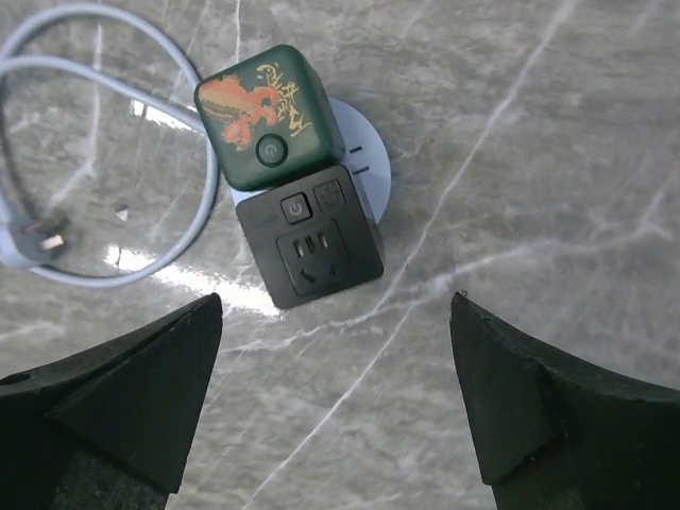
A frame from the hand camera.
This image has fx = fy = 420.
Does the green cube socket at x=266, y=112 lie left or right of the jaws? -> Looks like left.
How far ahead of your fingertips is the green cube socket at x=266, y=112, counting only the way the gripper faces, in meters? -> The green cube socket at x=266, y=112 is 0.093 meters ahead.
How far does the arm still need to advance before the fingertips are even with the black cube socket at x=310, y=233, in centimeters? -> Close to 5.4 centimeters.
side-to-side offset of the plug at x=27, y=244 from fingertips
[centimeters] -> Roughly 22.1 centimeters to the left for the plug at x=27, y=244.
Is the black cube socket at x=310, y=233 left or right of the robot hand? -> Left, as far as I can tell.
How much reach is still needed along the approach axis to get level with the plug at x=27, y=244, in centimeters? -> The plug at x=27, y=244 is 10.6 centimeters ahead.
